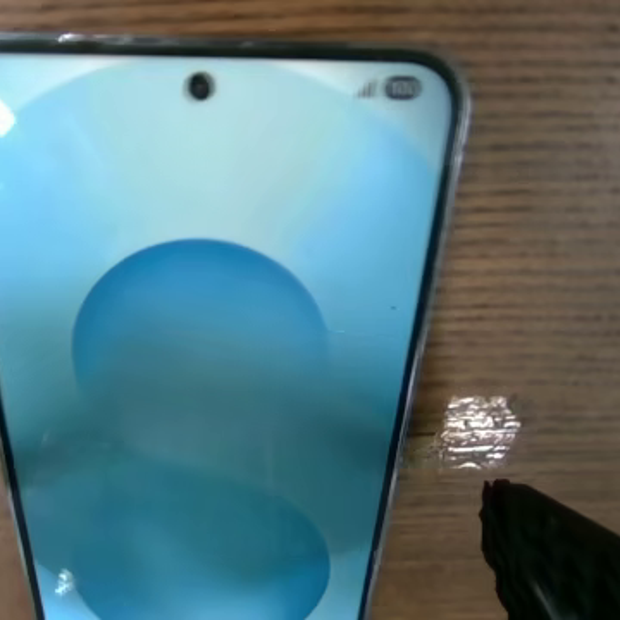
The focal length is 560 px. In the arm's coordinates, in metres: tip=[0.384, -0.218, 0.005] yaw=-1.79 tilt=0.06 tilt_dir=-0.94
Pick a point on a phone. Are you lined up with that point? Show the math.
Phone: at (197, 183)
Spot straight below the gripper: (228, 479)
Offset right in the picture ≈ -0.004 m
Offset up in the picture ≈ 0.054 m
Picture right, in the arm's axes = (cos(yaw), sin(yaw)) = (cos(-1.79), sin(-1.79)) = (-0.217, -0.976)
Picture up, in the arm's axes = (-sin(yaw), cos(yaw)) = (0.976, -0.217)
Move = offset right × picture right + offset up × picture up = -0.004 × (-0.217, -0.976) + 0.054 × (0.976, -0.217) = (0.054, -0.008) m
Goal = tip + move = (0.384, -0.218) + (0.054, -0.008) = (0.438, -0.226) m
Length of the move = √(0.054² + (-0.008)²) = 0.055 m
Lined up (within 0.02 m)? 0.055 ≥ 0.02, so no
